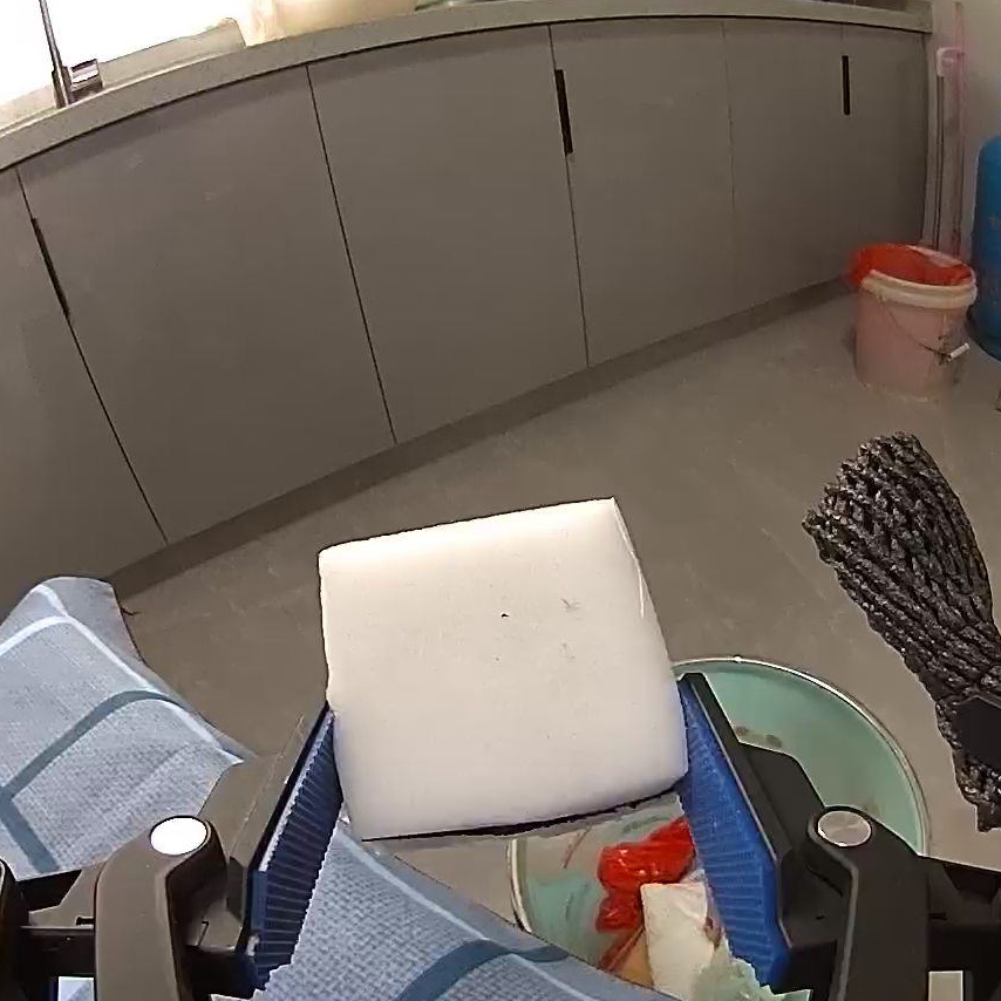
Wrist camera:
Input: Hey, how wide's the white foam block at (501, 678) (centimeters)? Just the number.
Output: 5.5
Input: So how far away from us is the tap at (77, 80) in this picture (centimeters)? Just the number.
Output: 100.4
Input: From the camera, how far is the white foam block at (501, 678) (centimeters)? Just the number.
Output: 11.2
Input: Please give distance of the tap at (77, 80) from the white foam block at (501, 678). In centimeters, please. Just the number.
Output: 145.9
